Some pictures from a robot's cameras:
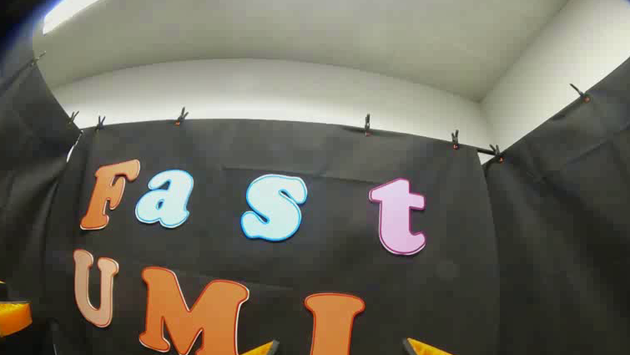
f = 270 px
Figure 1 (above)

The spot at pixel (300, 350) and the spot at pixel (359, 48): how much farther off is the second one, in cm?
183 centimeters
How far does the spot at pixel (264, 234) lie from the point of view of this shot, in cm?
76 centimeters
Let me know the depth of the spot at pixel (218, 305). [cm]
64 centimeters
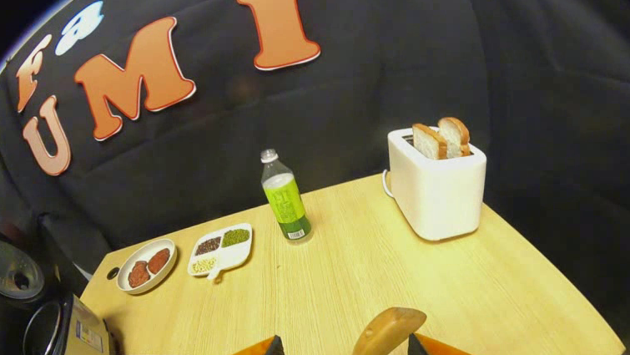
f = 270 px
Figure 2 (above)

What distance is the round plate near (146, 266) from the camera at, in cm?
58 centimeters
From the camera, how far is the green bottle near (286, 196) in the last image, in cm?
48 centimeters
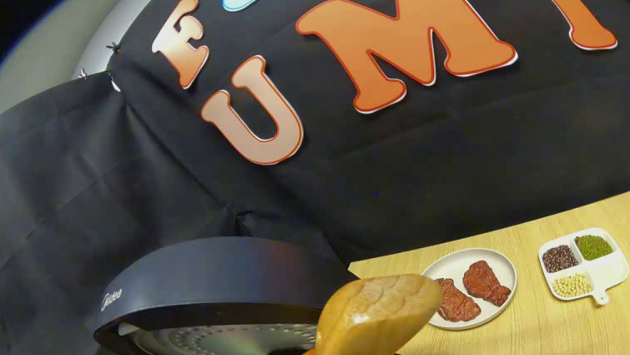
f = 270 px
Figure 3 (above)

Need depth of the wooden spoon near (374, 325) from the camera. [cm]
7 centimeters
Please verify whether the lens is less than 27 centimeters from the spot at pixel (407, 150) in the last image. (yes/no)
no
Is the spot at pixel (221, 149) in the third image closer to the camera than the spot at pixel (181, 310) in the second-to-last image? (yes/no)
no
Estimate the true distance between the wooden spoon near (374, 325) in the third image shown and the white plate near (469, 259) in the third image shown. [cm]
53 centimeters
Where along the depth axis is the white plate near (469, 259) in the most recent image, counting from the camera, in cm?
48 centimeters
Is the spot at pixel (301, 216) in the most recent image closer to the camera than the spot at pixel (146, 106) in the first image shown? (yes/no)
yes
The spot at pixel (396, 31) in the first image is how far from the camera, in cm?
212 centimeters
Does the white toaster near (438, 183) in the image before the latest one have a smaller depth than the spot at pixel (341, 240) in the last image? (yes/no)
yes
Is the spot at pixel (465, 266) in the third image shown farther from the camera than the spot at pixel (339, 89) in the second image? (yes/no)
no
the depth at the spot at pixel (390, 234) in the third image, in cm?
72 centimeters
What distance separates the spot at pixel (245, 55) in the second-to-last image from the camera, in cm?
59 centimeters
